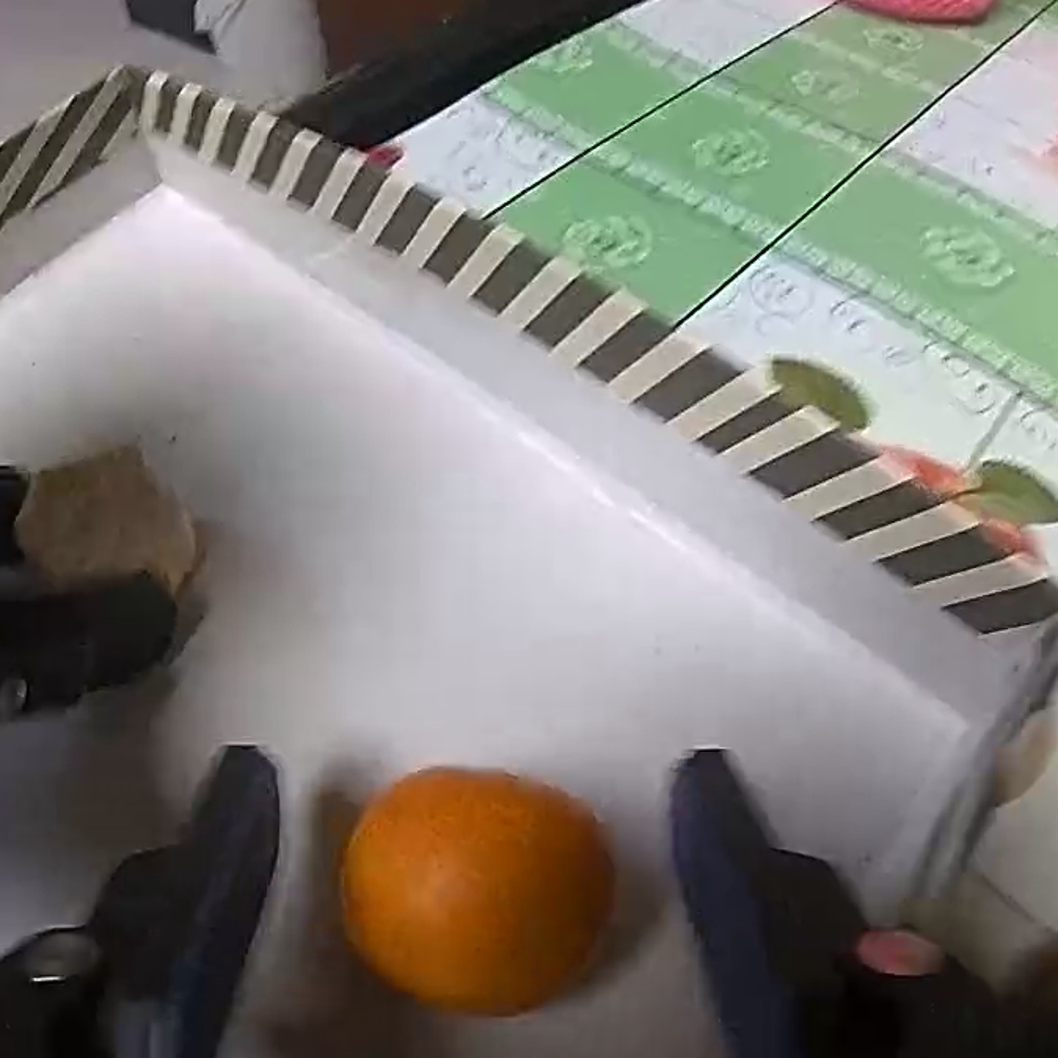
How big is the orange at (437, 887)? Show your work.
Real span ≈ 3.2 cm
Edge pixels: (340, 878), (611, 905)
Apparent span = √((611 - 340)² + (905 - 878)²) = 272 px
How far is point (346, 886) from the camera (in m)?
0.11
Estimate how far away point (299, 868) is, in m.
0.14
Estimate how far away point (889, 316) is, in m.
0.20
